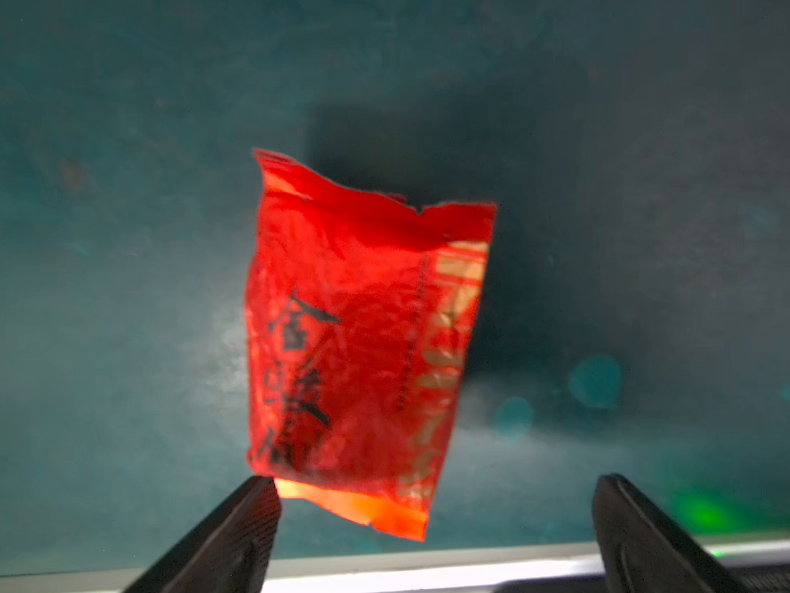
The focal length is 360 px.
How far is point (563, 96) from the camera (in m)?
0.091
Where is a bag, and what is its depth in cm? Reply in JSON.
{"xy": [364, 271], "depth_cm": 8.0}
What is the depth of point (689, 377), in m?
0.115
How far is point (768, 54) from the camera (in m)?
0.086
